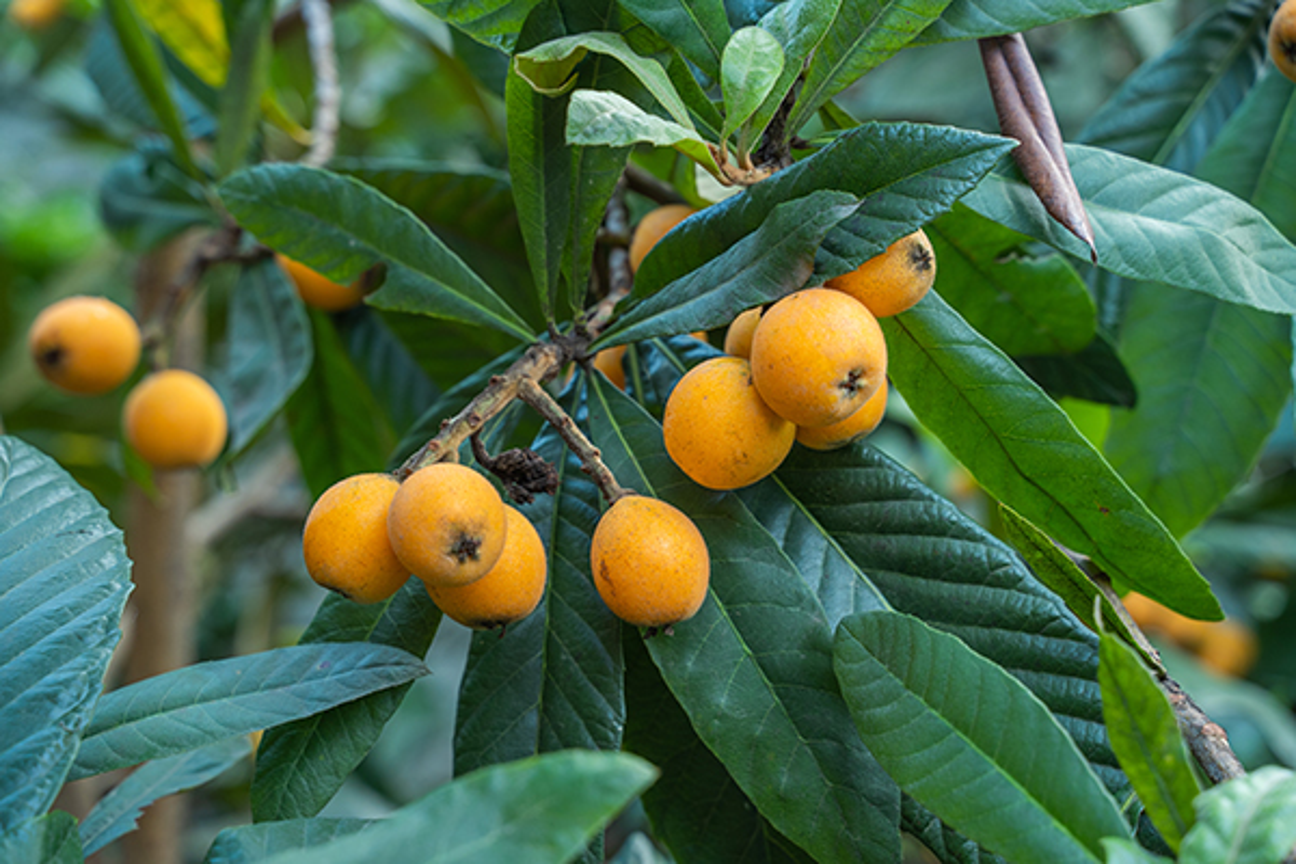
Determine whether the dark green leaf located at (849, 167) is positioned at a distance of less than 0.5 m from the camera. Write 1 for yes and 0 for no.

1

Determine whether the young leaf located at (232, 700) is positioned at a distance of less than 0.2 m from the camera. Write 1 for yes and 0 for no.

0

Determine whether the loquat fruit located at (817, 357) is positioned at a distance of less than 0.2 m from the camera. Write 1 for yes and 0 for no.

0

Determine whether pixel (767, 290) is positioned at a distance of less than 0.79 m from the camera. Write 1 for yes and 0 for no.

1

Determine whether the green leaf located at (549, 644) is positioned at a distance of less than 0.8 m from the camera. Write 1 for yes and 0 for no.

1

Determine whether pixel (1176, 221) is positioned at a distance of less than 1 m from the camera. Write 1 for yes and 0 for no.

1

